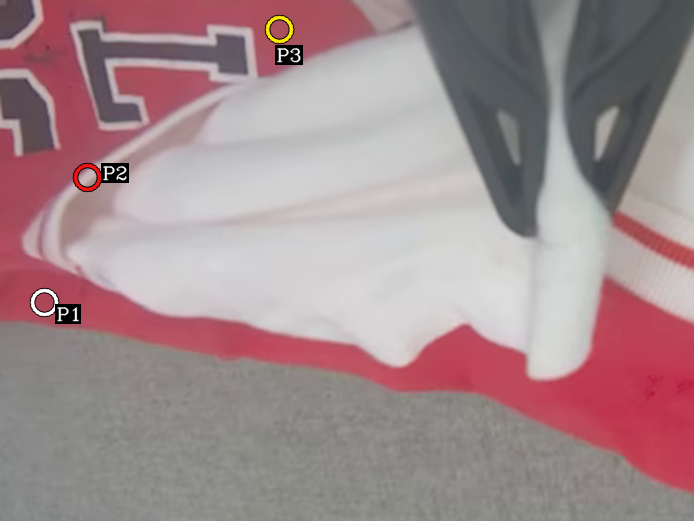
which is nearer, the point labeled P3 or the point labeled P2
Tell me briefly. It's the point labeled P3.
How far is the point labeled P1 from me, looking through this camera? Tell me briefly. 0.271 m.
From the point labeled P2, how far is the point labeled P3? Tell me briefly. roughly 0.073 m
